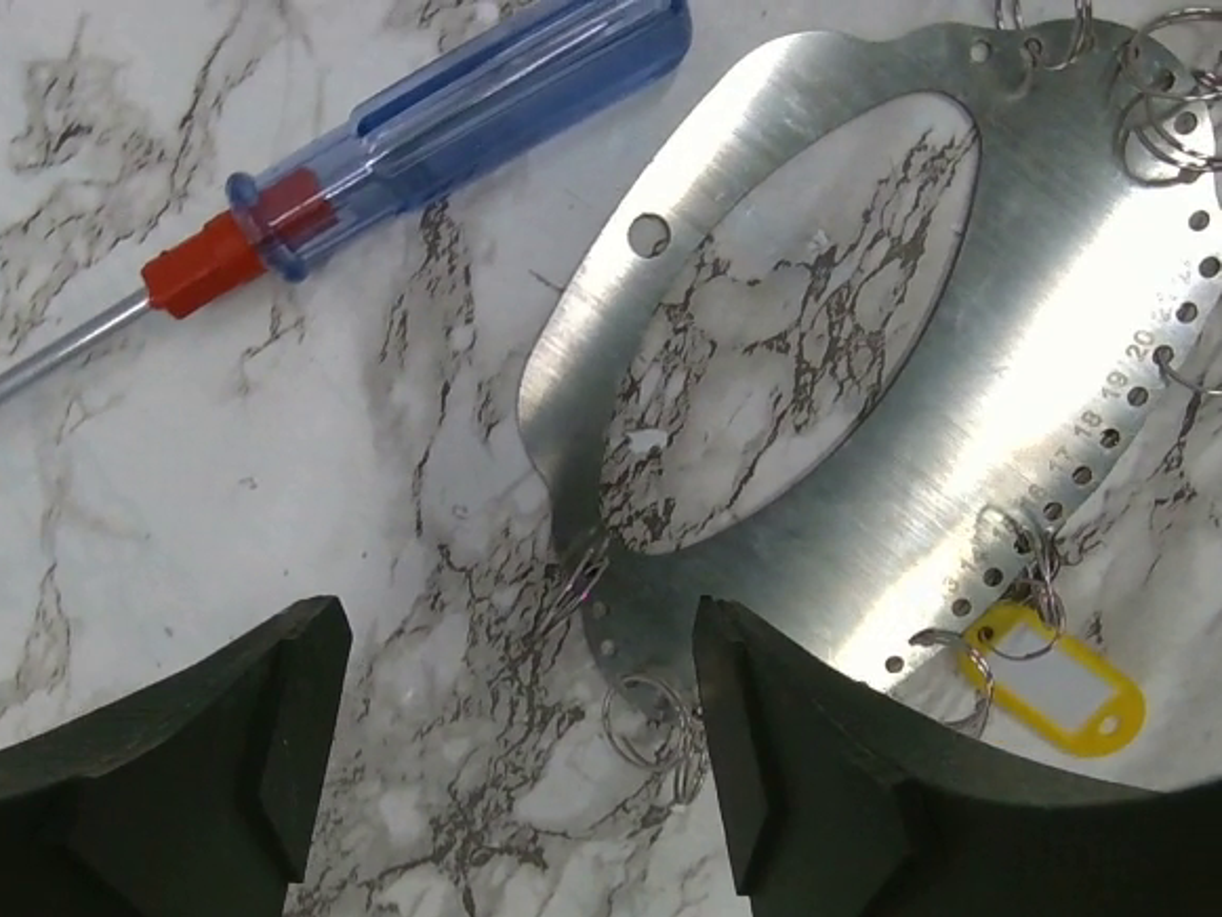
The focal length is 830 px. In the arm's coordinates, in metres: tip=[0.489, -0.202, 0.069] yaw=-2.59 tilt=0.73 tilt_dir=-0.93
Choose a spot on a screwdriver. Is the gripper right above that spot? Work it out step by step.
Screwdriver: pixel (560, 62)
Spot straight below the gripper: (542, 568)
Offset right in the picture: about 0.006 m
Offset up in the picture: about 0.104 m
Picture right, in the arm's axes = (cos(yaw), sin(yaw)) = (cos(-2.59), sin(-2.59)) = (-0.852, -0.524)
Picture up, in the arm's axes = (-sin(yaw), cos(yaw)) = (0.524, -0.852)
Move = offset right * picture right + offset up * picture up = 0.006 * (-0.852, -0.524) + 0.104 * (0.524, -0.852) = (0.049, -0.092) m
Target = tip + move = (0.489, -0.202) + (0.049, -0.092) = (0.538, -0.294) m
Length of the move = sqrt(0.049^2 + (-0.092)^2) = 0.104 m
Lined up (within 0.02 m)? 0.104 >= 0.02, so no
